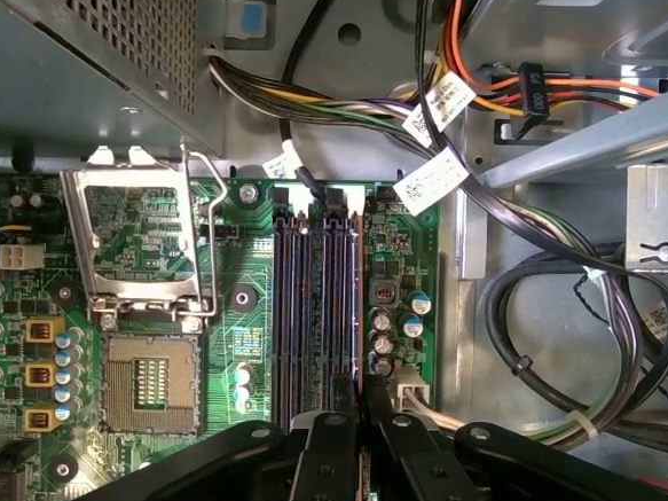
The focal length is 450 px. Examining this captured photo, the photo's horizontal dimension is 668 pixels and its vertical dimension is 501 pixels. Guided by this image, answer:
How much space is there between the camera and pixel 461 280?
0.20 m

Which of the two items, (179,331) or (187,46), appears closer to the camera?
(187,46)

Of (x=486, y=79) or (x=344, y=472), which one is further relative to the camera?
(x=486, y=79)

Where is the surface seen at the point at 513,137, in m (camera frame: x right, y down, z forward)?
(0.071, -0.045, 0.178)

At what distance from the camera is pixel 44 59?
8.4 centimetres

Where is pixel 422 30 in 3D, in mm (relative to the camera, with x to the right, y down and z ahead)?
(27, -67, 138)

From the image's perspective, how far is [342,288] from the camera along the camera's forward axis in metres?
0.17

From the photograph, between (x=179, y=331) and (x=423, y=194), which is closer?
(x=423, y=194)

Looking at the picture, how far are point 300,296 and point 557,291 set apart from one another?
114mm

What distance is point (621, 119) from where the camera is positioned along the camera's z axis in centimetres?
8.9

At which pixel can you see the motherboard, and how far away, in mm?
(248, 300), 187 mm

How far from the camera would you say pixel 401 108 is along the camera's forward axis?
0.584ft

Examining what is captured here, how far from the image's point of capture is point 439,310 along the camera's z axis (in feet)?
0.65

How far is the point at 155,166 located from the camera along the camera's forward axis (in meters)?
0.16

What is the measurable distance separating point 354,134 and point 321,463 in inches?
5.48

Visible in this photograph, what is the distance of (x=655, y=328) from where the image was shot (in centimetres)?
18.7

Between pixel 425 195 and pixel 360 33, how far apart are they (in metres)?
0.09

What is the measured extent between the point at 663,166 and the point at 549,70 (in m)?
0.06
